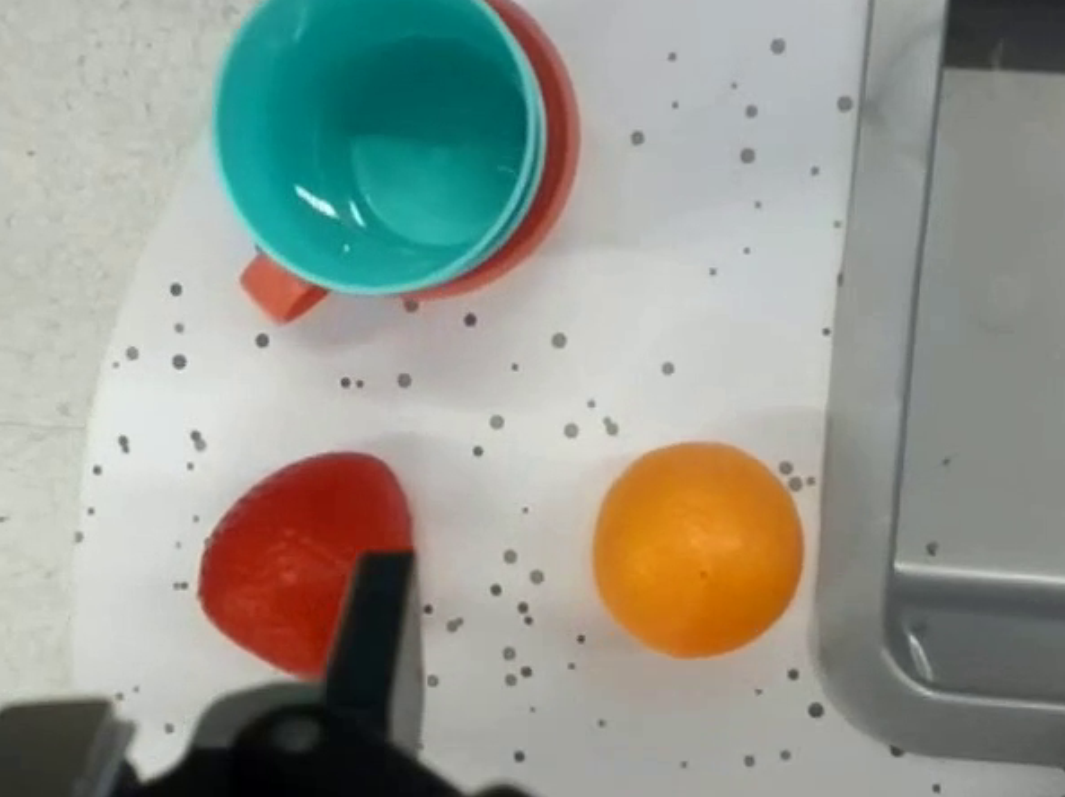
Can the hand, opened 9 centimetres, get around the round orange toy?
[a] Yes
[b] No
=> [a]
